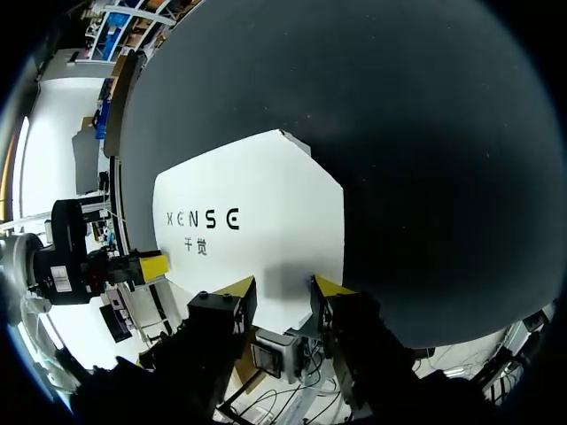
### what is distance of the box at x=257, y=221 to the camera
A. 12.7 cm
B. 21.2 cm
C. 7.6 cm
A. 12.7 cm

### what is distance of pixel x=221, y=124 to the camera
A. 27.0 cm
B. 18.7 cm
B. 18.7 cm

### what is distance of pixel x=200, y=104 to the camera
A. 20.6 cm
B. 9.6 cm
A. 20.6 cm

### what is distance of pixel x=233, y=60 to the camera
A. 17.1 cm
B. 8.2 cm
A. 17.1 cm

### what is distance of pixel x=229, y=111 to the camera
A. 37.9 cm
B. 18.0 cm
B. 18.0 cm

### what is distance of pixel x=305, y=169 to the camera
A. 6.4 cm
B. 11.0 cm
B. 11.0 cm

